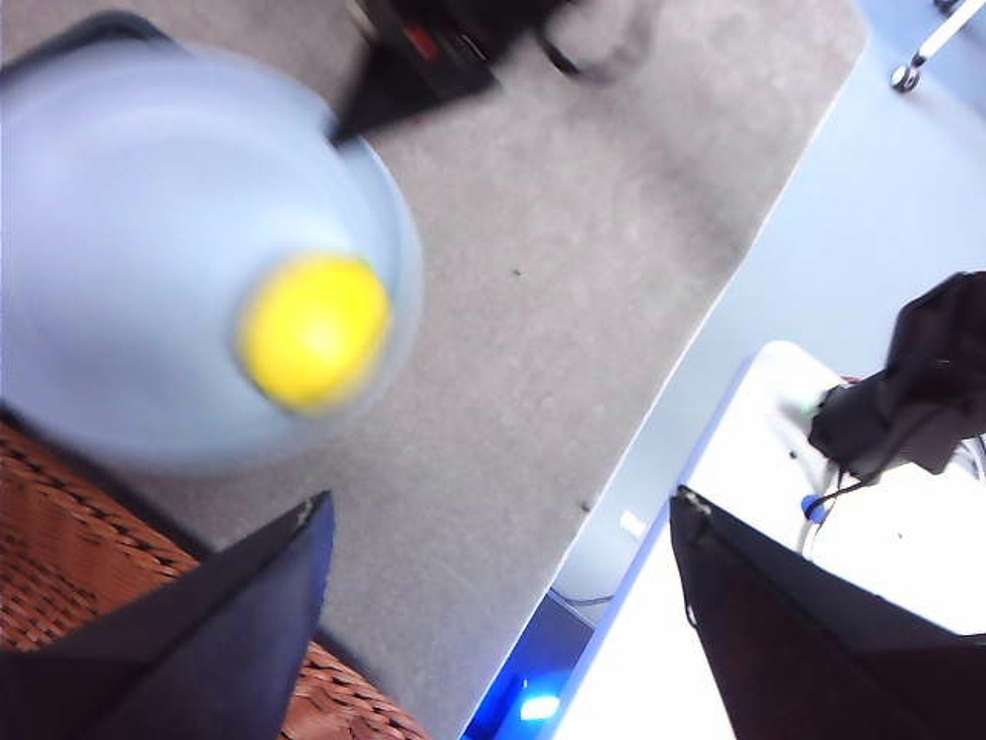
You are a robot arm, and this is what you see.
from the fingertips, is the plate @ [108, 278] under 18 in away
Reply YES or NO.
YES.

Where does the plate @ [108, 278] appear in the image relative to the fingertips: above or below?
Above.

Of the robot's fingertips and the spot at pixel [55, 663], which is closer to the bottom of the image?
The spot at pixel [55, 663].

